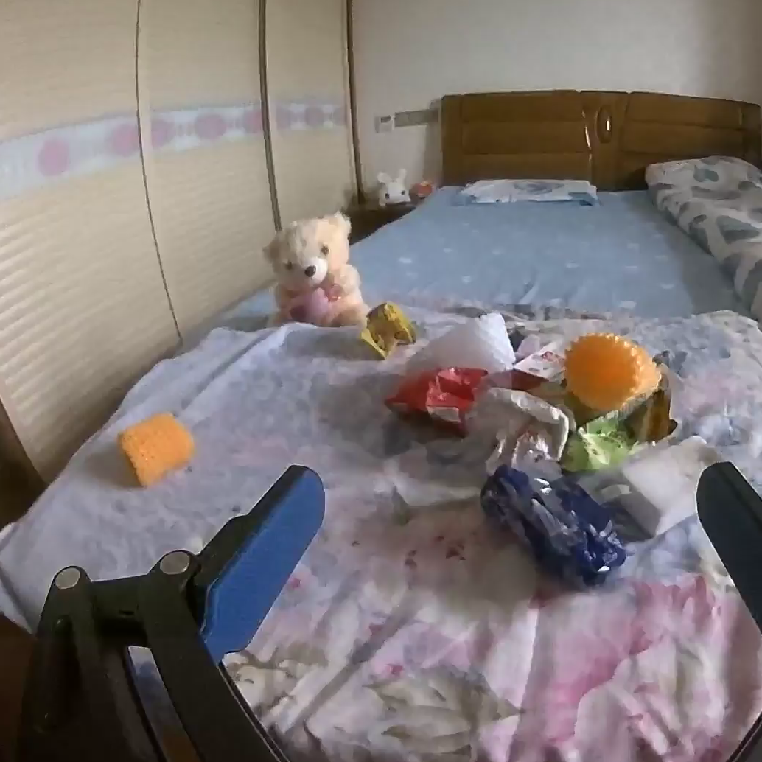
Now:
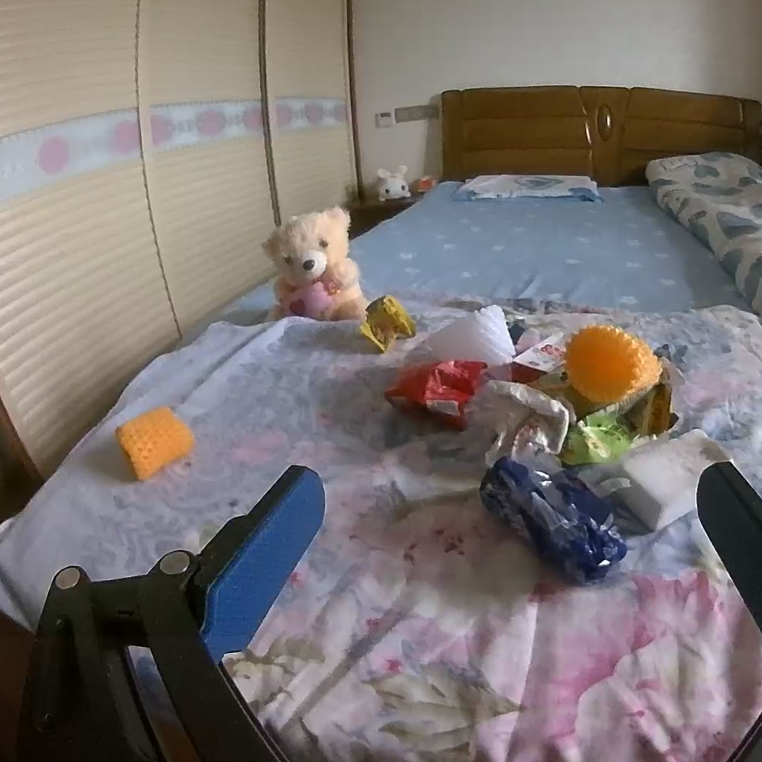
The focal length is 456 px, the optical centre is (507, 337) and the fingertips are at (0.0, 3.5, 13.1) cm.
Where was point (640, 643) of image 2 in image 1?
[638, 648]
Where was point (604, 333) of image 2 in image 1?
[603, 341]
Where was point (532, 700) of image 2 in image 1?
[532, 704]
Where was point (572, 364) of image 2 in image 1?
[572, 371]
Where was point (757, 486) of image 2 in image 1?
[757, 489]
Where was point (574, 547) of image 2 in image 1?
[573, 553]
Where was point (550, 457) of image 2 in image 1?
[550, 464]
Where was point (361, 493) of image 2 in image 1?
[362, 499]
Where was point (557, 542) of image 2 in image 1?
[556, 549]
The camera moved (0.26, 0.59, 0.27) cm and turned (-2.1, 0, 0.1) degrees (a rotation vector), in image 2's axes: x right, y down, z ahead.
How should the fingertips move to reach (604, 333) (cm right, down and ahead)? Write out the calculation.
In image 1: (603, 341)
Lens distortion: small
Without the rotation = (603, 341) rotated by (2.1, 0, -0.1) degrees = (603, 324)
Shift in y = 324 - 333 = -9 px, too small to triangulate
Depth by eye ≈ 34.5 cm
Right of the camera ≈ 7.5 cm
Down from the camera ≈ -0.3 cm
From the fingertips = (right, down, depth) - fingertips = (7.5, -0.3, 34.5) - (0.0, 3.5, 13.1) = (7.5, -3.8, 21.4) cm
Between the fingers? no
